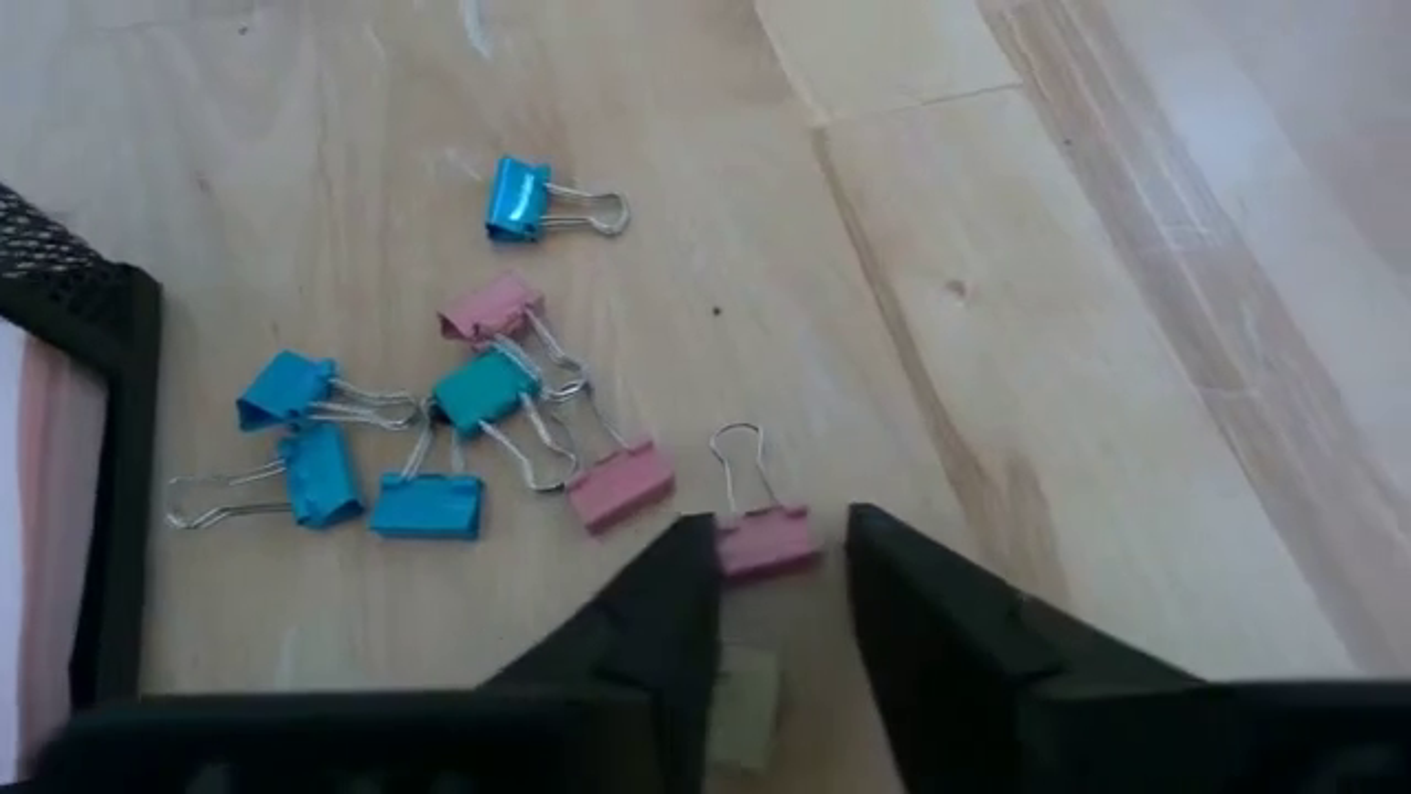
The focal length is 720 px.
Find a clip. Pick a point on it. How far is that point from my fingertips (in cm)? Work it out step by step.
Where the fingertips would meet: pixel (777, 529), depth ≈ 11.0 cm
Clip: pixel (521, 188), depth ≈ 12.9 cm
Forward = object depth − fingertip depth = 12.9 − 11.0 = 1.9 cm
Right of the fingertips ≈ -4.5 cm
Down from the fingertips ≈ -5.8 cm
Straight-line distance = √(forward² + right² + down²) = √(1.9² + (-4.5)² + (-5.8)²) = 7.6 cm
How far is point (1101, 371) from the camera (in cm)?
12.2
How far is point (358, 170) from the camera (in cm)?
13.5
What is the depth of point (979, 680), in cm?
6.4
